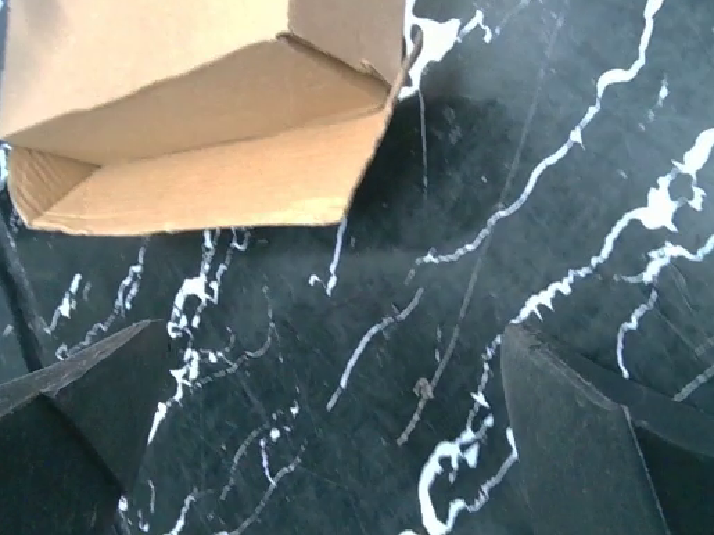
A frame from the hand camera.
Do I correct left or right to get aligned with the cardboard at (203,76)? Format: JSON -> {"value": "left"}
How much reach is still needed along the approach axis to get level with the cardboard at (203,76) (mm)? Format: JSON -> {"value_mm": 79}
